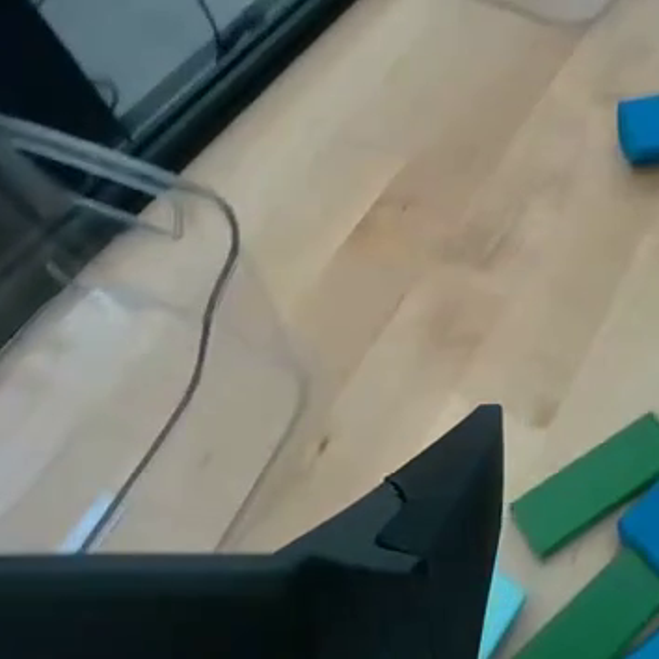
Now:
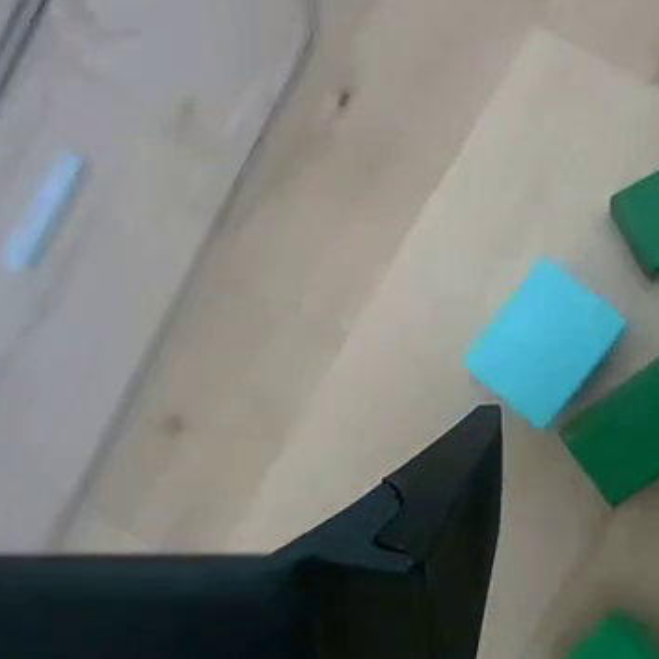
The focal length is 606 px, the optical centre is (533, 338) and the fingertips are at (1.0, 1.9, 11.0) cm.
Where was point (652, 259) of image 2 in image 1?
[542, 545]
